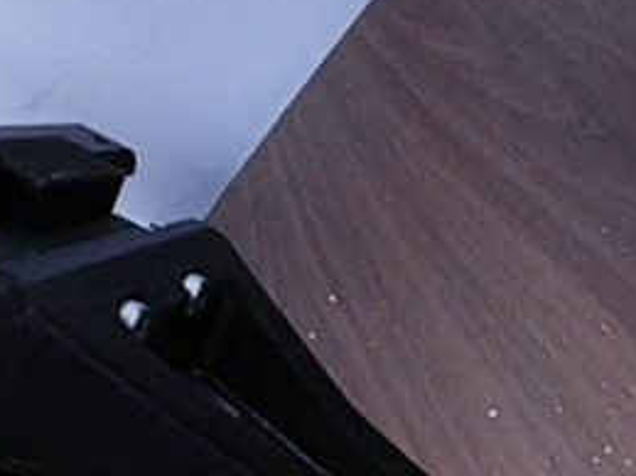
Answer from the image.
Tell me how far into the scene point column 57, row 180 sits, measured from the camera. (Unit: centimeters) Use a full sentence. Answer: The distance from the camera to point column 57, row 180 is 12 centimeters.
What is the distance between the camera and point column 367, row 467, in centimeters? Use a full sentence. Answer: As far as I can tell, point column 367, row 467 is 13 centimeters from the camera.
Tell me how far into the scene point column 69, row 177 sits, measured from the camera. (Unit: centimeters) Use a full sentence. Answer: Point column 69, row 177 is at a depth of 12 centimeters.
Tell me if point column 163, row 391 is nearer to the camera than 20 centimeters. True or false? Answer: True.
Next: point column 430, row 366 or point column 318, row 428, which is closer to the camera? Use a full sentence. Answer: Of point column 430, row 366 and point column 318, row 428, the shallower in depth is point column 318, row 428.
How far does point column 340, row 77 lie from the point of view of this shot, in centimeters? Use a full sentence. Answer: Measured from the camera, point column 340, row 77 is 55 centimeters away.
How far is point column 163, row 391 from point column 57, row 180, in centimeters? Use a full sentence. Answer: The vector from point column 163, row 391 to point column 57, row 180 has a length of 4 centimeters.
